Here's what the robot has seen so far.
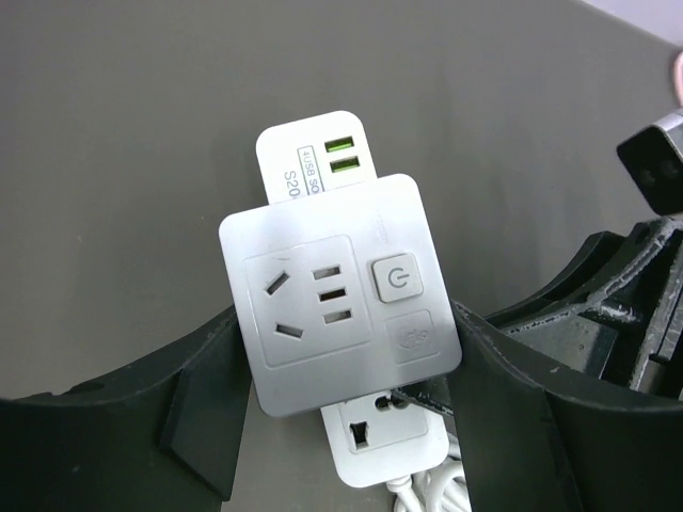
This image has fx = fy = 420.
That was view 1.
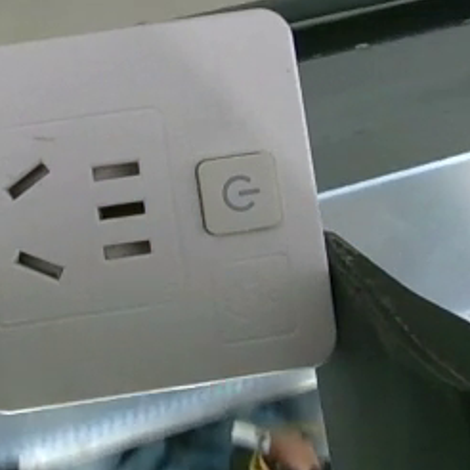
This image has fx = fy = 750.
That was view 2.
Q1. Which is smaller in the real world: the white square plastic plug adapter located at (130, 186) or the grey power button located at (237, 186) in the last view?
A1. grey power button

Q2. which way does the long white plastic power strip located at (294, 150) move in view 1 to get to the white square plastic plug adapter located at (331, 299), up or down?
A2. down

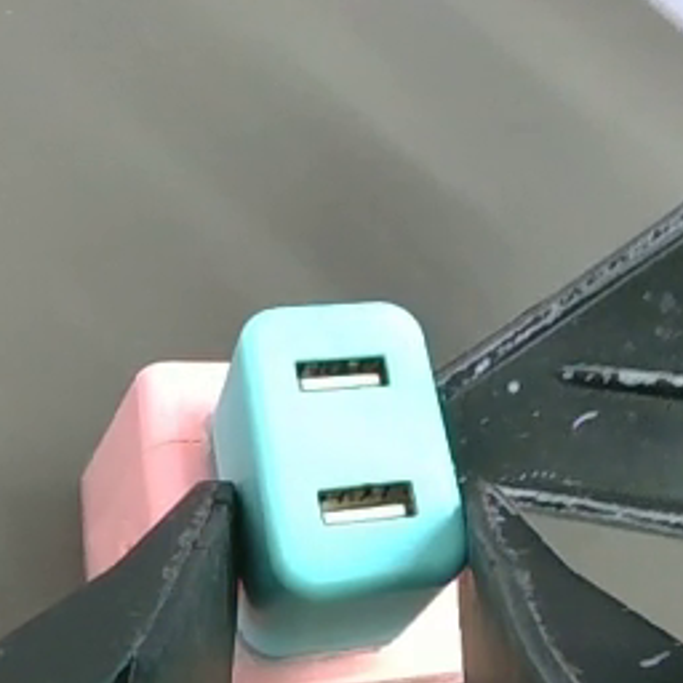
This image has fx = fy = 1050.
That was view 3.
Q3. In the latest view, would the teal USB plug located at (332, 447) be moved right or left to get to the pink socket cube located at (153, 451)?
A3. left

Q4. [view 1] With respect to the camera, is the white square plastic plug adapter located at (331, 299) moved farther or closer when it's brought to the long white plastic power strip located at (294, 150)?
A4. farther

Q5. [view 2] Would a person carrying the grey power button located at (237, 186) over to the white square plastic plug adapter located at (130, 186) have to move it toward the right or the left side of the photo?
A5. left

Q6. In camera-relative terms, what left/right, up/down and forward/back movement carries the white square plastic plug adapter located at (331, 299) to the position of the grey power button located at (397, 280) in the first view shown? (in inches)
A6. 0.7 right, 0.2 up, 0.0 forward

